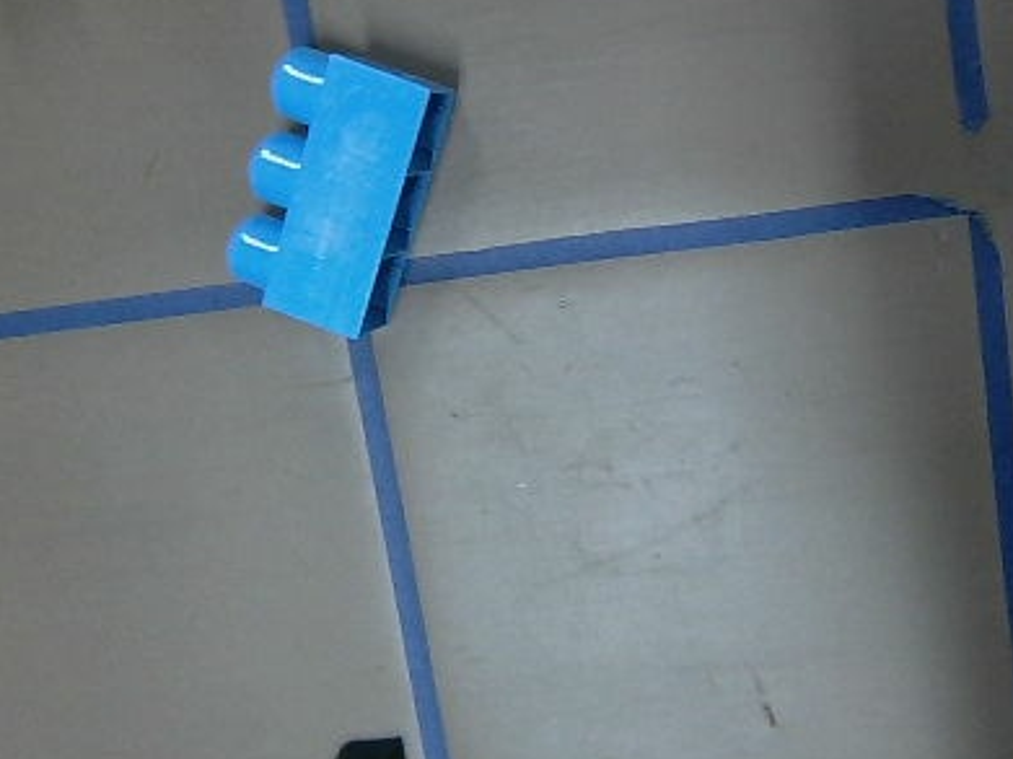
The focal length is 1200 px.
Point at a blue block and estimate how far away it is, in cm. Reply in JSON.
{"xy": [345, 177], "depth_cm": 42.0}
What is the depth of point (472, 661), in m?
0.485
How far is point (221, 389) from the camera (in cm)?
47.3
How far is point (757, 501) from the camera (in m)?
0.463
